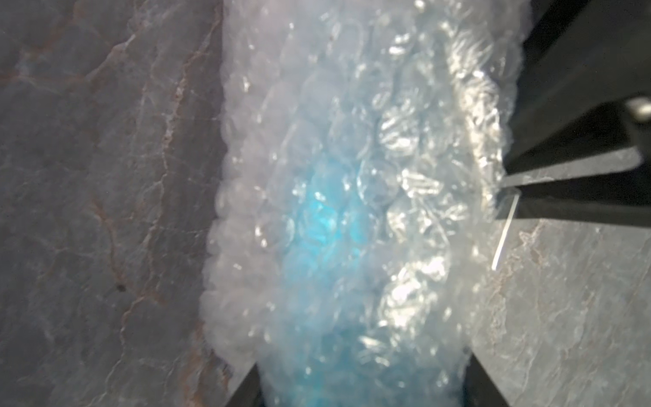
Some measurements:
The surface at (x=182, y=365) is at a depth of 12 centimetres.
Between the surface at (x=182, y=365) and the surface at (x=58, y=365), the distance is 4 centimetres.
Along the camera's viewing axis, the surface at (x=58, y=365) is 12 centimetres out.
